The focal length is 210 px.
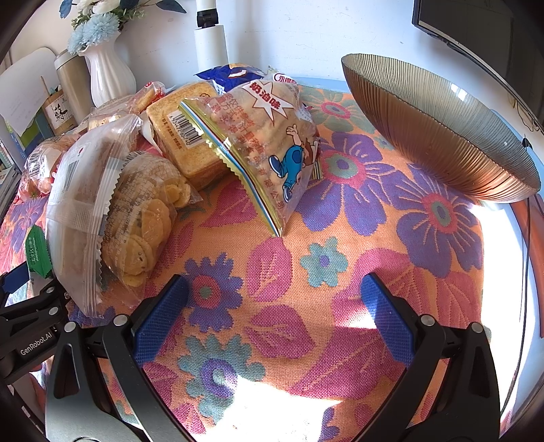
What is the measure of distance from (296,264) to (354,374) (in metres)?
0.07

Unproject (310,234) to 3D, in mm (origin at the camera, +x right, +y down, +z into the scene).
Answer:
(23, 9, 129)

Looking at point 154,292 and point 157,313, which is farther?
point 154,292

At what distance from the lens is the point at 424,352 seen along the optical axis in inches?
1.82

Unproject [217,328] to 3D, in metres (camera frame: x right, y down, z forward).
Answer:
(-0.029, 0.056, 0.096)

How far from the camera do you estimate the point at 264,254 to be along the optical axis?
0.12 meters

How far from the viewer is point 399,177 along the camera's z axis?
0.518 ft

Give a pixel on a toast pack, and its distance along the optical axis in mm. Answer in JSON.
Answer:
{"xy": [184, 136], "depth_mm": 122}

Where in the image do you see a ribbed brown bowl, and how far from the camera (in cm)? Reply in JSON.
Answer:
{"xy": [435, 129], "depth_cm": 9.1}

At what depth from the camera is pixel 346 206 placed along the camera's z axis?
14.1cm

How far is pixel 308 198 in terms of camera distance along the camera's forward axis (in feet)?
0.48

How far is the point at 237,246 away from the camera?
124 millimetres

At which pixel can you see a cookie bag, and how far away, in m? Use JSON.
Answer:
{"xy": [143, 218], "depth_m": 0.097}

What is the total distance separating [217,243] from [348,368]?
4.08 inches

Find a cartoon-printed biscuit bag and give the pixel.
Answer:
(265, 136)

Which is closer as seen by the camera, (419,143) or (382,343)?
(382,343)

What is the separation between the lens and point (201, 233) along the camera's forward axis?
129 millimetres

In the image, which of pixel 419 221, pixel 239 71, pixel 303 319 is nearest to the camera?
pixel 303 319

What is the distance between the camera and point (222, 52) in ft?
0.78

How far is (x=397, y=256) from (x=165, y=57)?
474 millimetres

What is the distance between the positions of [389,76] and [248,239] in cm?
30.8
